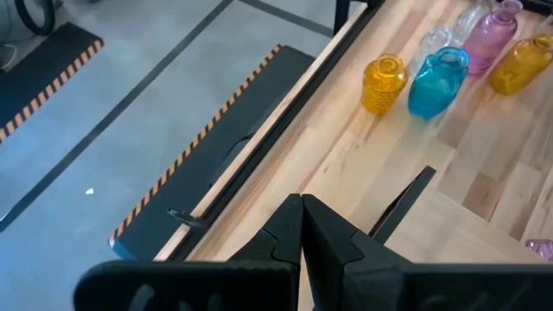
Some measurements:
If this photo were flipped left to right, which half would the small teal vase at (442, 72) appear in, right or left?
left
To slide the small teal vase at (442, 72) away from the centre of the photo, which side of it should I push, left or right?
left
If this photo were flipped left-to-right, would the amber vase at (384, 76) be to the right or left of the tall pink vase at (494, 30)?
right
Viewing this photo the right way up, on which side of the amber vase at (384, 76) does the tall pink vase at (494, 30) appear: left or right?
right
